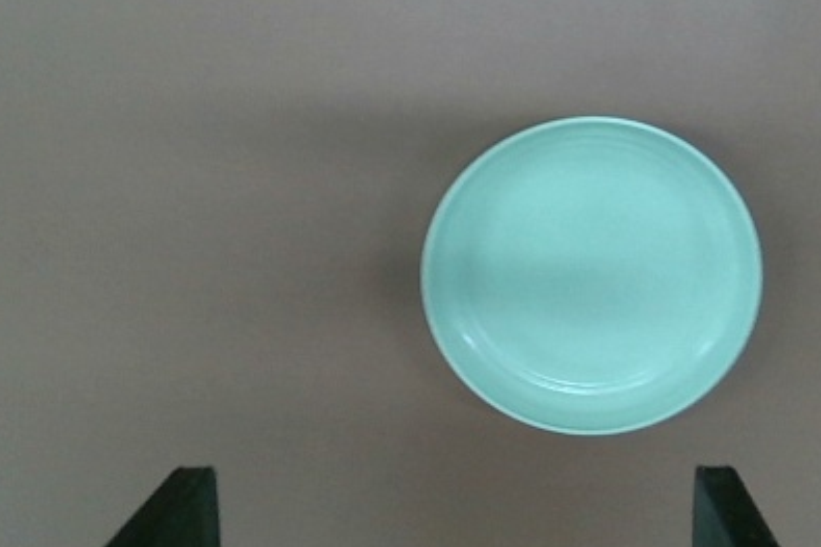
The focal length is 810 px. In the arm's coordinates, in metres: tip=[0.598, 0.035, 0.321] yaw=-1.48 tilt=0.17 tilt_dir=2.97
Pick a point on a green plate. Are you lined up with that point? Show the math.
Green plate: at (593, 263)
Where the gripper would land: (515, 152)
Error right in the image ≈ 0.046 m
Error up in the image ≈ -0.071 m
Image right, in the arm's axes = (cos(yaw), sin(yaw)) = (cos(-1.48), sin(-1.48)) = (0.091, -0.996)
Image up, in the arm's axes = (-sin(yaw), cos(yaw)) = (0.996, 0.091)
Move = error right * image right + error up * image up = 0.046 * (0.091, -0.996) + (-0.071) * (0.996, 0.091) = (-0.067, -0.052) m
Goal = tip + move = (0.598, 0.035) + (-0.067, -0.052) = (0.531, -0.017) m
Distance to move = sqrt((-0.067)^2 + (-0.052)^2) = 0.085 m
Lined up (within 0.02 m)? 0.085 >= 0.02, so no
